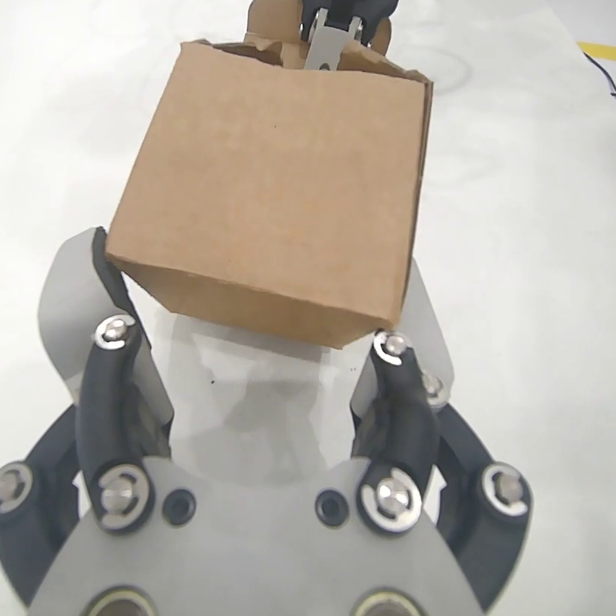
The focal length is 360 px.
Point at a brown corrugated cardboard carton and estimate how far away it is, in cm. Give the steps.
Position in the image: (270, 203)
Edge pixels: (145, 137), (418, 196)
Size in pixels = √((418 − 145)² + (196 − 137)²) = 279 px
Real size ≈ 8.1 cm
Distance = focal length × real size / size in pixels = 360 × 8.1 / 279 = 10.5 cm
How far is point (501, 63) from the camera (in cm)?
28.4
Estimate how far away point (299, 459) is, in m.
0.145
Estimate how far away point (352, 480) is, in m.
0.061
